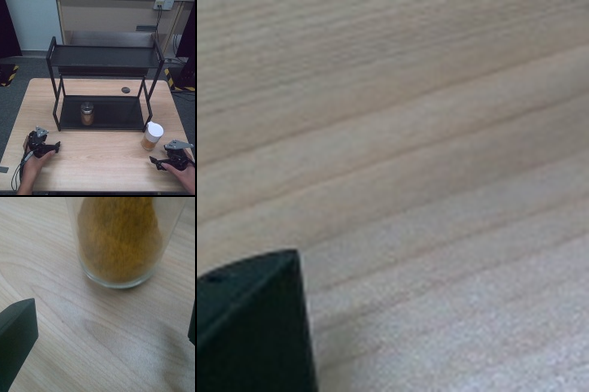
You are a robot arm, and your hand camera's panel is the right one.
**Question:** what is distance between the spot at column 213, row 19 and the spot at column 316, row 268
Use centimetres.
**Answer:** Around 5.0 centimeters.

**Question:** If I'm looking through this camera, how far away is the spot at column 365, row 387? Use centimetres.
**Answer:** Maybe 8.4 centimeters.

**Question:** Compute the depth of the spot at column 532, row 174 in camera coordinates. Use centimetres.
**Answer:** Close to 9.3 centimeters.

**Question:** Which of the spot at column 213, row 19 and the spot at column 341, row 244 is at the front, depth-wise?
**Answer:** The spot at column 341, row 244 is in front.

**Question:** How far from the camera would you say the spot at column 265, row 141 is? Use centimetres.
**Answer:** The camera is 10.5 centimeters from the spot at column 265, row 141.

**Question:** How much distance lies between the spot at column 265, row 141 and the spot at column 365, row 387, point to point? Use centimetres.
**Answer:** Approximately 4.1 centimeters.

